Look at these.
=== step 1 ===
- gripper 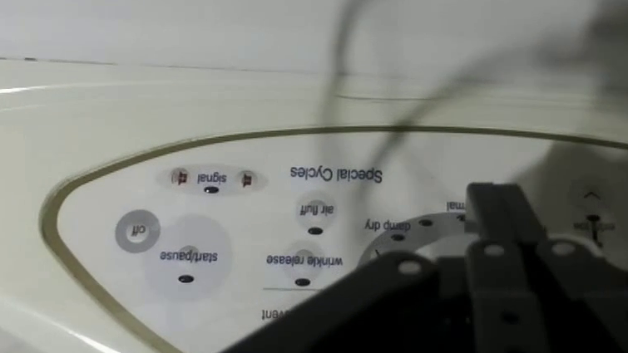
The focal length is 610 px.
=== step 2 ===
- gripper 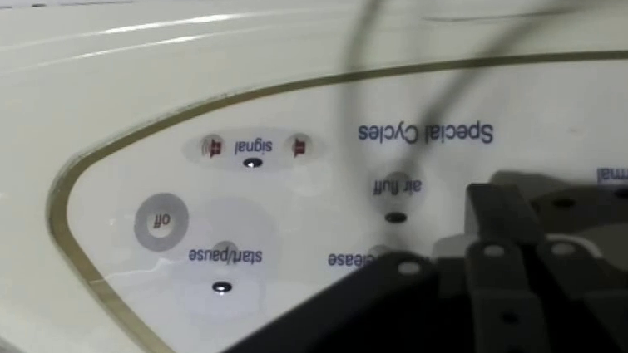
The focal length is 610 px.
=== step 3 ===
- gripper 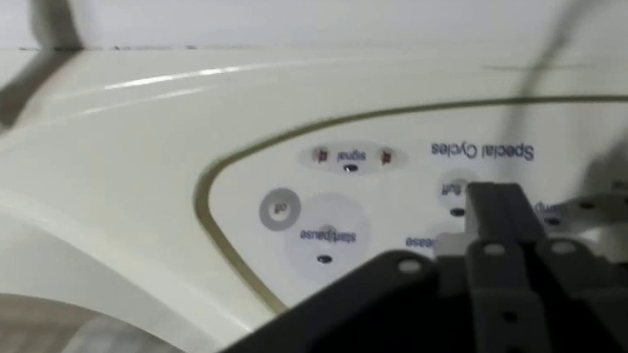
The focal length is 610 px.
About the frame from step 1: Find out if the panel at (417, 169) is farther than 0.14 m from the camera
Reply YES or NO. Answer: YES
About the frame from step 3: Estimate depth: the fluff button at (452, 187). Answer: 0.244 m
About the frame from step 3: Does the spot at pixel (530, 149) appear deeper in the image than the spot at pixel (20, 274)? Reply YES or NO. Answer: NO
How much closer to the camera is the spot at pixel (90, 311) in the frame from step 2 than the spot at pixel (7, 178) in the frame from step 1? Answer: 0.080 m
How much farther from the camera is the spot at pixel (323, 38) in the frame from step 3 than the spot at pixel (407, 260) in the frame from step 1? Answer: 0.163 m
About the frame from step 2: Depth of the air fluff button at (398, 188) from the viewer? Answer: 0.185 m
